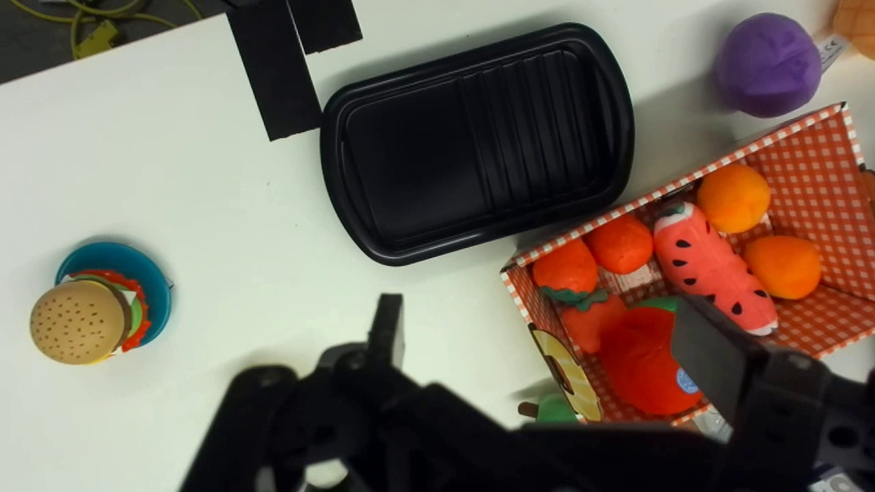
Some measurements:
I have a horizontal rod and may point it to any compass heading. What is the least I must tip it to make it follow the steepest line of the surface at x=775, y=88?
About 45 deg.

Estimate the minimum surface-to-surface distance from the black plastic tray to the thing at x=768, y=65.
About 3.0 in.

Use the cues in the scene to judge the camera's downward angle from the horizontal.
About 76 deg.

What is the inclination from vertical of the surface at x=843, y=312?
About 3 deg.

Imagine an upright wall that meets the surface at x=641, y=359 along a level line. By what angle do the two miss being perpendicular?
About 62 deg.

